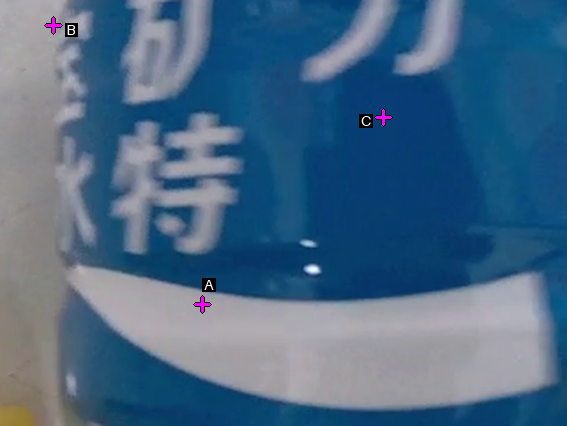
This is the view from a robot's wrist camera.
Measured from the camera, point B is 9.7 centimeters away.
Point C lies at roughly 5.6 centimeters from the camera.
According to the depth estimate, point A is 6.3 centimeters from the camera.
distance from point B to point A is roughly 5.4 centimeters
